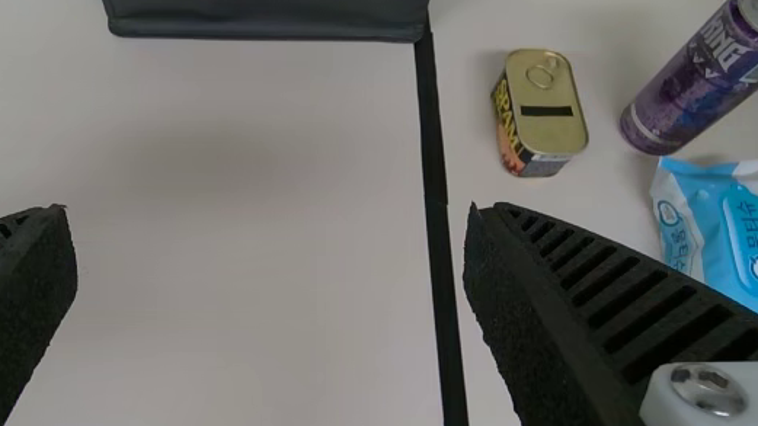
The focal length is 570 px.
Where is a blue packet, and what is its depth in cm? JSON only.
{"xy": [715, 213], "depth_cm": 41.4}
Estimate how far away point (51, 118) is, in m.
0.501
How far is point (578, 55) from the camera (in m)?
0.537
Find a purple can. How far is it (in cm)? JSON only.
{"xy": [725, 61], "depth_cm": 38.5}
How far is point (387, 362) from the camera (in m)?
0.418
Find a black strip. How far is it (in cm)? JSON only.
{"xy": [431, 125], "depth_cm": 50.2}
